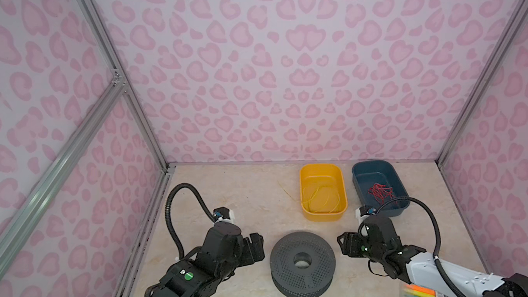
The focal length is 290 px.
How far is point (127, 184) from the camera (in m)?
1.02
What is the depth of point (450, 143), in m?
1.17
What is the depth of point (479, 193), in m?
1.05
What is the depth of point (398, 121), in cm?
111.6
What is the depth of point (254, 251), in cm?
69.5
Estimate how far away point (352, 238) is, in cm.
80.4
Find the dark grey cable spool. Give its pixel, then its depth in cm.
(294, 282), 83.4 cm
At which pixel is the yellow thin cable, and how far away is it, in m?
(316, 210), 1.010 m
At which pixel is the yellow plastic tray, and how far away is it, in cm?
(323, 193), 108.6 cm
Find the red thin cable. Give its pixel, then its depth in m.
(382, 193), 1.100 m
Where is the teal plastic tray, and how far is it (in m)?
(377, 184), 1.091 m
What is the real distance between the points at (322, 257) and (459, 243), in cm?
49.7
